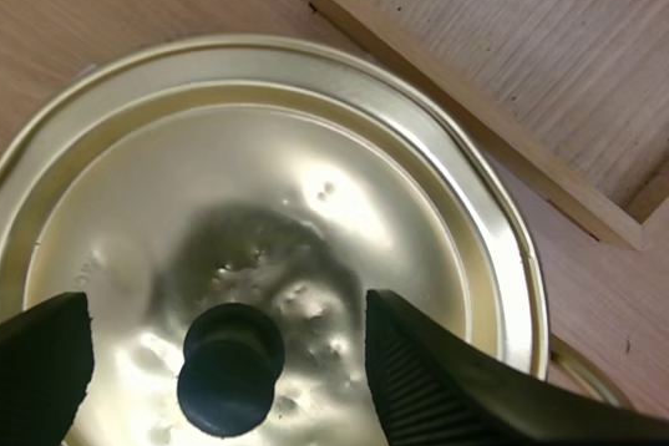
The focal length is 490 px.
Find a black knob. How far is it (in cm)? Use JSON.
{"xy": [233, 365], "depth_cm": 11.3}
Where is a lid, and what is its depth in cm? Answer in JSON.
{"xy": [272, 175], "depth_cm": 13.8}
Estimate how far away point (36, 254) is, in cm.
14.3
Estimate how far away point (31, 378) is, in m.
0.091
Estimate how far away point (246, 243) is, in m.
0.137
